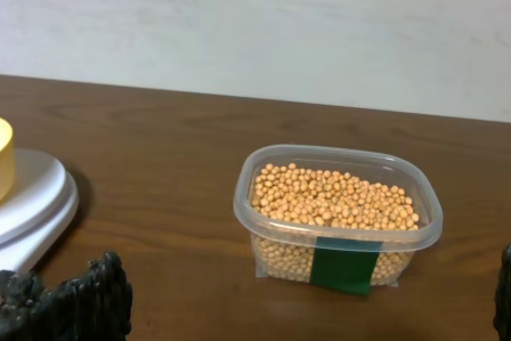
**Question:** For the fingertips, which is closer: the scale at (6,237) or the container at (290,243)?
**Answer:** The container

